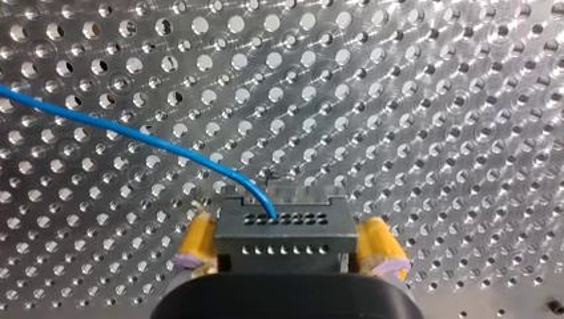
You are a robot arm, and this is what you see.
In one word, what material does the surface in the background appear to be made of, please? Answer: Metal
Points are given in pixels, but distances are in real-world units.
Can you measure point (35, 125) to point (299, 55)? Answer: Estimated: 165 mm.
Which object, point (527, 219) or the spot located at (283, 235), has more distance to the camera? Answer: It's point (527, 219).
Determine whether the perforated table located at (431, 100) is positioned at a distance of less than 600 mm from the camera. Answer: Yes
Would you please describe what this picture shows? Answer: A gripper with a grey body and yellow-orange pieces on either side is seen over a metal surface full of holes, with a blue cable running in from the left.
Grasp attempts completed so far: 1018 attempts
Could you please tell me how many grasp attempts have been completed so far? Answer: 1018 attempts
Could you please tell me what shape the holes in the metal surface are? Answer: The holes are round.
